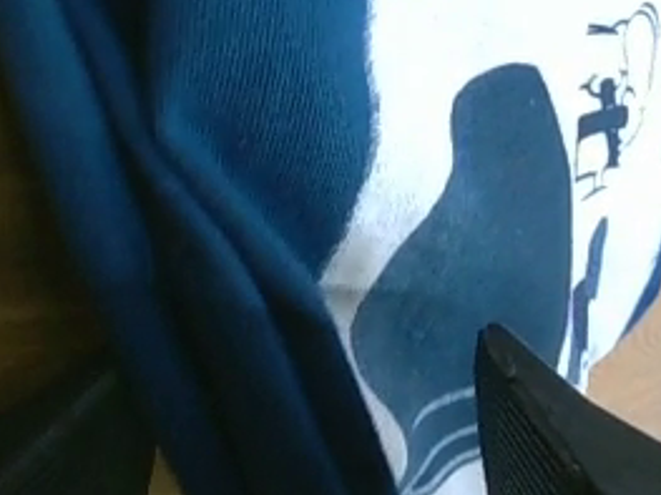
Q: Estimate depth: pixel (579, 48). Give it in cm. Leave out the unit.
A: 18.9
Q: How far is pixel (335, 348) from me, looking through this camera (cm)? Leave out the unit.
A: 13.1
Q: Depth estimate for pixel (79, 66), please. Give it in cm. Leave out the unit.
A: 11.5
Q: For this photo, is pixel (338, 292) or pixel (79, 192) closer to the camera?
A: pixel (79, 192)
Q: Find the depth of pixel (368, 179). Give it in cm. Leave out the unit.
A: 13.5
